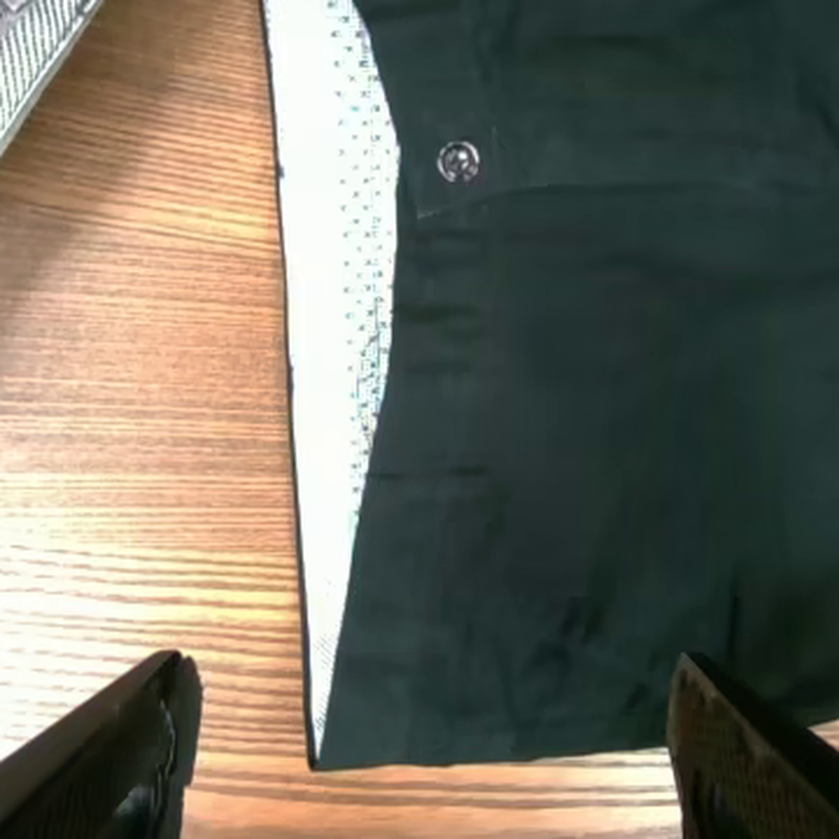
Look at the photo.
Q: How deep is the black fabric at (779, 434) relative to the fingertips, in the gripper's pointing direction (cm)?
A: 21.5cm
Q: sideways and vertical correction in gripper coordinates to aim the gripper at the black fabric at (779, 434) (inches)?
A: Right by 5.7in; down by 2.9in
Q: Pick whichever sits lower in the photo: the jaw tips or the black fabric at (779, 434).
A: The jaw tips
